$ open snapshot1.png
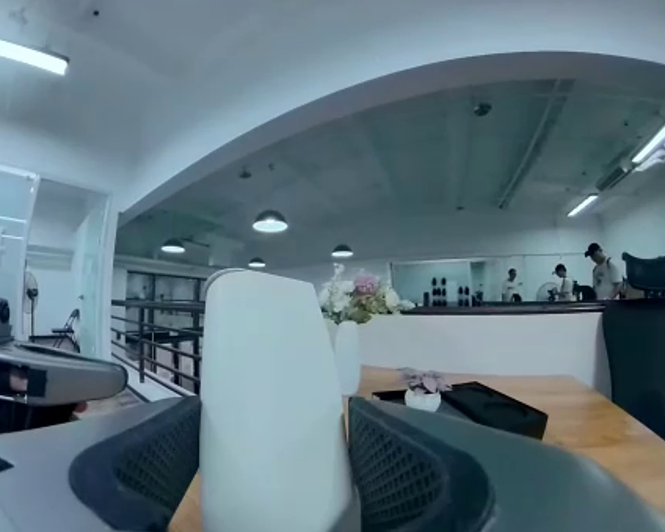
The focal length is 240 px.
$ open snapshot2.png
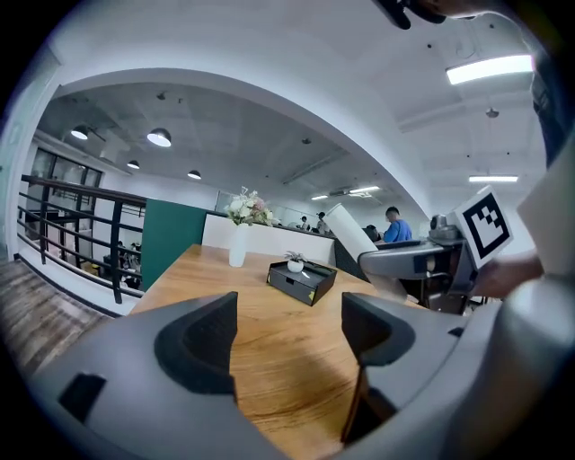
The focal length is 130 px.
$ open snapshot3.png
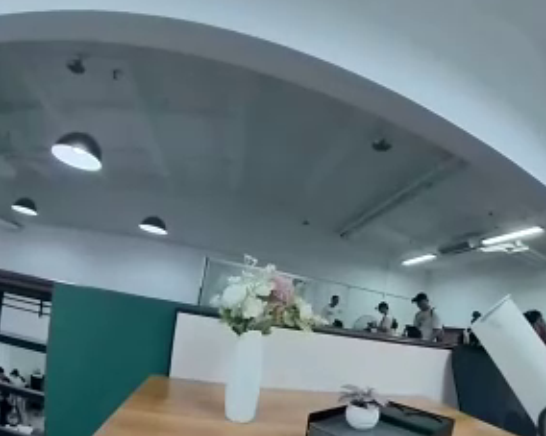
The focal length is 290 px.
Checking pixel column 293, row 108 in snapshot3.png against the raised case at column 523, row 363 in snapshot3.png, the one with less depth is the raised case at column 523, row 363 in snapshot3.png.
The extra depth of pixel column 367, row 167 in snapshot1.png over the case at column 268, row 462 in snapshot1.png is 12.3ft.
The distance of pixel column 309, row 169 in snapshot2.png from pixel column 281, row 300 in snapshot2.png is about 15.0ft.
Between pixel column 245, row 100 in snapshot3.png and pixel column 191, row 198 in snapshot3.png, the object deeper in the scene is pixel column 191, row 198 in snapshot3.png.
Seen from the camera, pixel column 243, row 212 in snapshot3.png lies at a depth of 18.1ft.
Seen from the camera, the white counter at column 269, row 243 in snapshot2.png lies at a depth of 3.2ft.
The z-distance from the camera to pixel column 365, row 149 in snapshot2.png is 4.8ft.
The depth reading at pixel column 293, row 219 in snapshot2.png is 18.3ft.
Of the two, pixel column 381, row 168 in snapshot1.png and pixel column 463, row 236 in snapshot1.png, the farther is pixel column 463, row 236 in snapshot1.png.
